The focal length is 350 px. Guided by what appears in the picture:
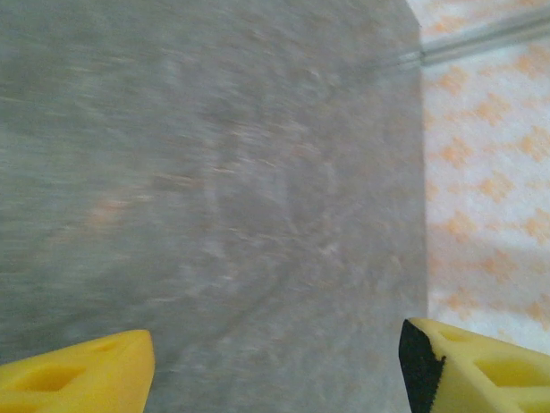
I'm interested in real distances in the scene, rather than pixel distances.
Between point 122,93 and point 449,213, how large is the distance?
658mm

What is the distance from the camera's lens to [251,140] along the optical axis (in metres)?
0.23

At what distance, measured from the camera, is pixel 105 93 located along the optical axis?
14.7cm

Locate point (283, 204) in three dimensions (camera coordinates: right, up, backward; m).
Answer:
(0.006, 0.002, -0.252)

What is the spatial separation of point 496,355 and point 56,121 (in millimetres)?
154

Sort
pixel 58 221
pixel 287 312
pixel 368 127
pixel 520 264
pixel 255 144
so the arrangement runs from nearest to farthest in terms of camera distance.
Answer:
1. pixel 58 221
2. pixel 255 144
3. pixel 287 312
4. pixel 368 127
5. pixel 520 264

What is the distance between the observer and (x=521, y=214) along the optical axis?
23.79 inches

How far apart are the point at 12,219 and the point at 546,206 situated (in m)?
0.71

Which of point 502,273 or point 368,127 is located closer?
point 368,127

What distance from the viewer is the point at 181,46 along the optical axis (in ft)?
0.60

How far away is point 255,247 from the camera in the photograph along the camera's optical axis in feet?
0.73

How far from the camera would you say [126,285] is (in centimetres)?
15.2

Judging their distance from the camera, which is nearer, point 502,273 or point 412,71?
point 412,71

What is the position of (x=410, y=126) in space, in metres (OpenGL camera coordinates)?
(0.205, 0.121, -0.534)

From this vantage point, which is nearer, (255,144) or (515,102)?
(255,144)

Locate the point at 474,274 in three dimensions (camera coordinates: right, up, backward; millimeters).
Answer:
(365, -125, -642)

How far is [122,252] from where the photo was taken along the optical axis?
15.1 centimetres

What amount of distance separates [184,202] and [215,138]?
43 mm

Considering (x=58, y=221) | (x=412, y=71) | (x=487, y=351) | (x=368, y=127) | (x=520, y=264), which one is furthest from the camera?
(x=520, y=264)

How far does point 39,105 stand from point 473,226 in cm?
69.3

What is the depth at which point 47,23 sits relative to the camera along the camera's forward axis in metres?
0.13

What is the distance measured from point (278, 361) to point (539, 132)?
2.015 ft

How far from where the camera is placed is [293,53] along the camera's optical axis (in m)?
0.27
